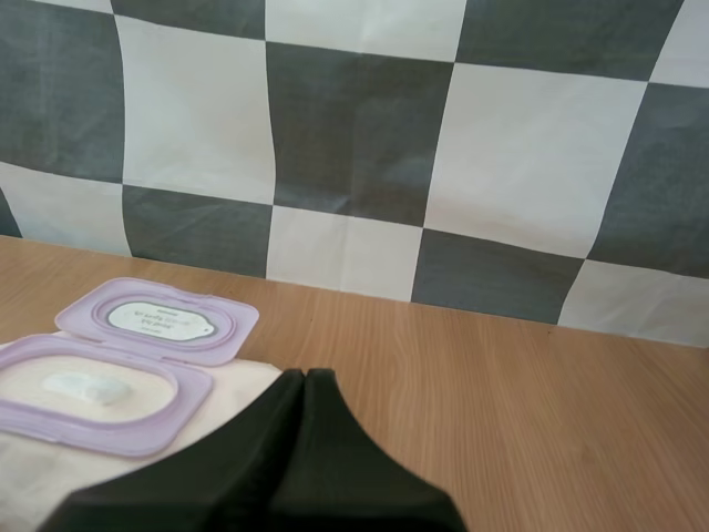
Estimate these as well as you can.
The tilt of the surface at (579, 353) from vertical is 90 deg.
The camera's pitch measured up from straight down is 63 deg.
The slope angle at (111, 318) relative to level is 8 deg.
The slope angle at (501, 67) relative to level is 85 deg.
